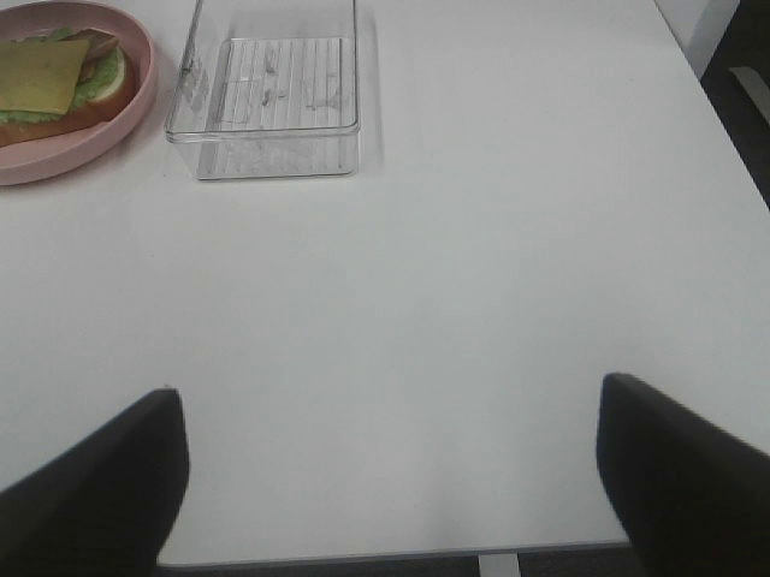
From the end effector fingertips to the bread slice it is 17.3 in.
